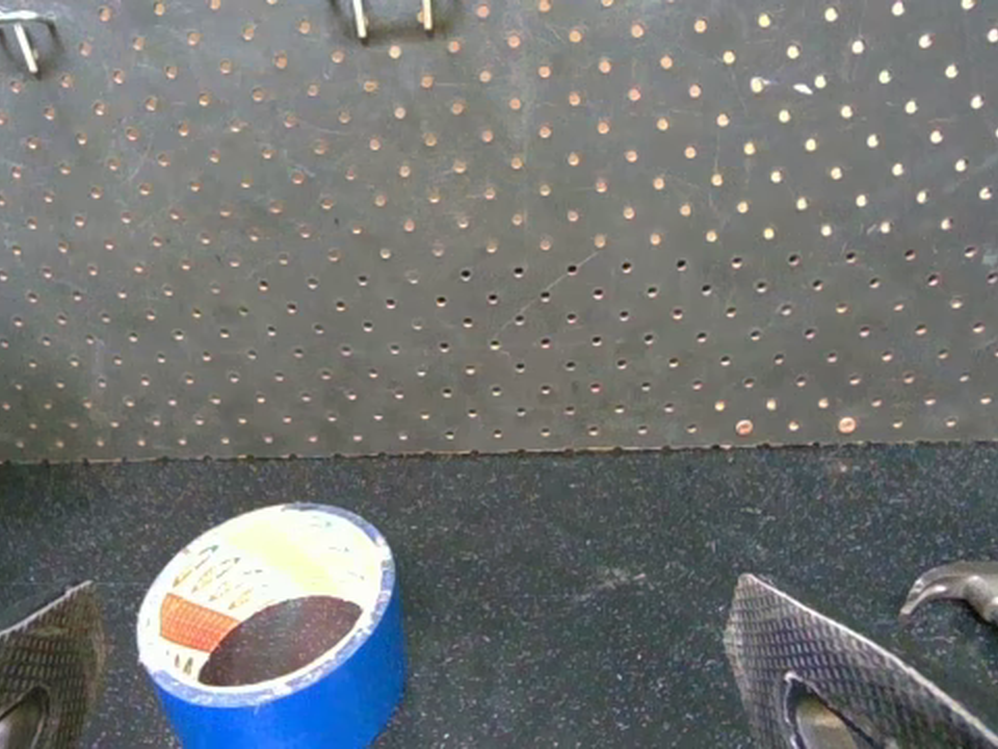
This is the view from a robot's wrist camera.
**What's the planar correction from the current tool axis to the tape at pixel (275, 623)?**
left: 62 mm, down: 153 mm

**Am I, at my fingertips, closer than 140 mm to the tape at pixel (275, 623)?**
no

